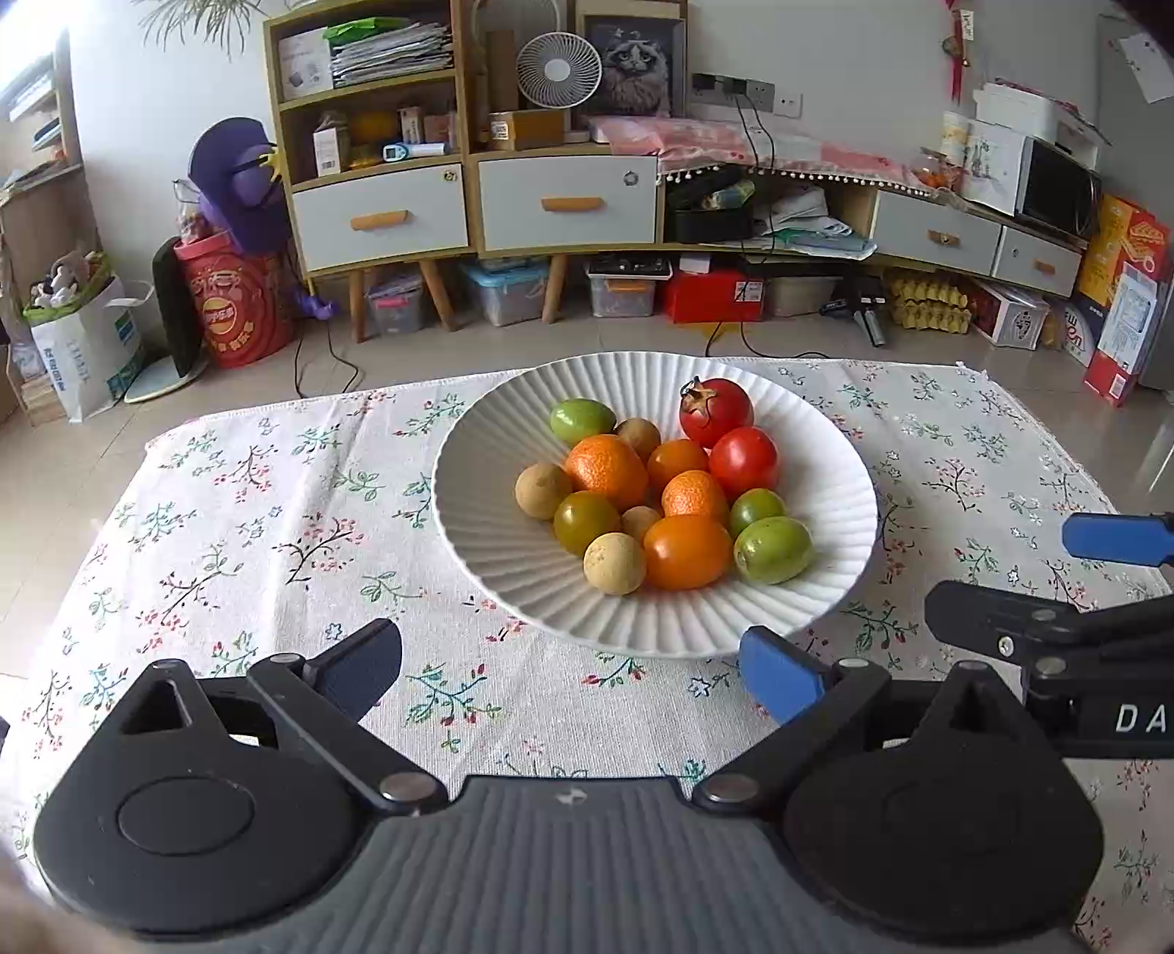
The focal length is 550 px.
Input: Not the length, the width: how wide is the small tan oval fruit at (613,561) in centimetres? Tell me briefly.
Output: About 2.4 centimeters.
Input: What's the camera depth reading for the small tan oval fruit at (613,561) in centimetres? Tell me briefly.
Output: That's 20.6 centimeters.
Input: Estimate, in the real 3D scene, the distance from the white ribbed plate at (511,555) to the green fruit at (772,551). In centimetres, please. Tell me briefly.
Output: Looks like 10.4 centimeters.
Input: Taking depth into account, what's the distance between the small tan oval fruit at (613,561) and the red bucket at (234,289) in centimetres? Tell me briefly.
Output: Roughly 123.6 centimeters in a straight line.
